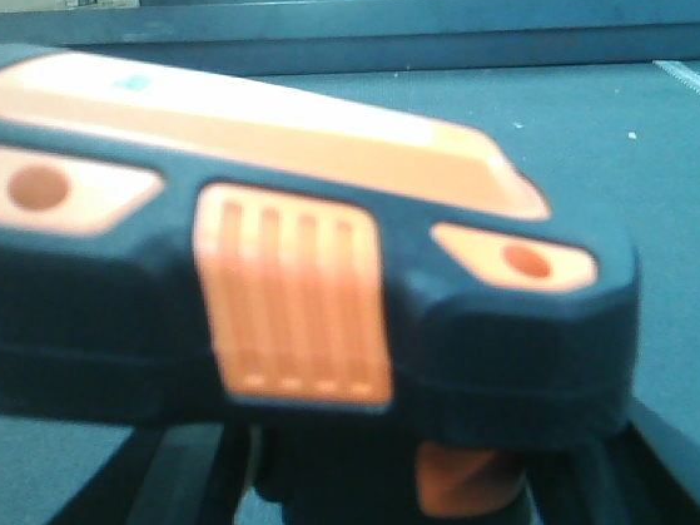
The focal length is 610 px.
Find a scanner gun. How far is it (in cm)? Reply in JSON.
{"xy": [311, 281], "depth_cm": 6.0}
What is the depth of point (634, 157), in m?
0.495
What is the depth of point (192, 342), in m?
0.060
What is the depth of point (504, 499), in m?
0.092
